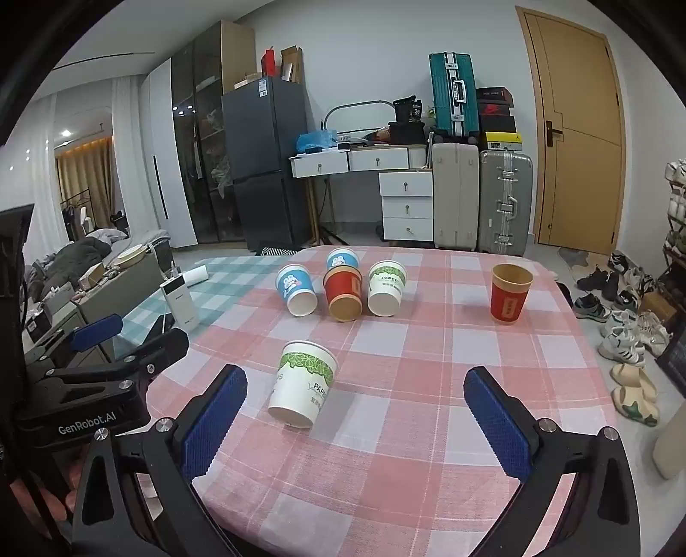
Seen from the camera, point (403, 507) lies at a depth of 18.5 centimeters.
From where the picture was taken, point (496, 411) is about 7.6 centimeters away.
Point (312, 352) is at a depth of 29.3 centimeters.
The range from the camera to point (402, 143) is 151.3 centimeters.
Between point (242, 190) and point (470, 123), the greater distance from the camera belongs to point (242, 190).
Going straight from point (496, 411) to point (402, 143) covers 180.4 centimeters.
